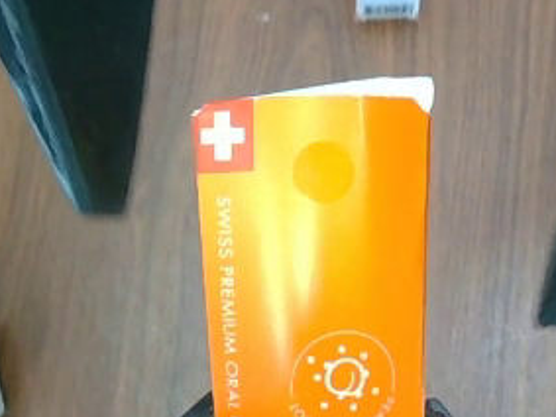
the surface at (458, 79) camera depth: 43.4 cm
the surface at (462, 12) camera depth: 44.8 cm
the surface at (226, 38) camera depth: 45.6 cm
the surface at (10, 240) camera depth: 42.8 cm
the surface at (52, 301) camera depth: 41.5 cm
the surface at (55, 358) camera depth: 40.5 cm
